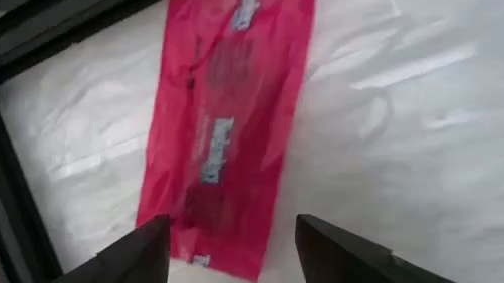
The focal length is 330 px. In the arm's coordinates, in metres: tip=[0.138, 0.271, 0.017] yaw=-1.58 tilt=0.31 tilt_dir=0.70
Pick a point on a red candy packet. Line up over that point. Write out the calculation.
Red candy packet: pixel (227, 124)
Going straight down, the gripper lands at: (240, 220)
Error right in the picture ≈ -0.004 m
Error up in the picture ≈ 0.037 m
Picture right, in the arm's axes = (cos(yaw), sin(yaw)) = (cos(-1.58), sin(-1.58)) = (-0.009, -1.000)
Picture up, in the arm's axes = (-sin(yaw), cos(yaw)) = (1.000, -0.009)
Move = error right × picture right + error up × picture up = -0.004 × (-0.009, -1.000) + 0.037 × (1.000, -0.009) = (0.037, 0.004) m
New position = tip + move = (0.138, 0.271) + (0.037, 0.004) = (0.175, 0.275) m
Length of the move = √(0.037² + 0.004²) = 0.037 m
Lined up before moving (within 0.02 m)? 0.037 ≥ 0.02, so no
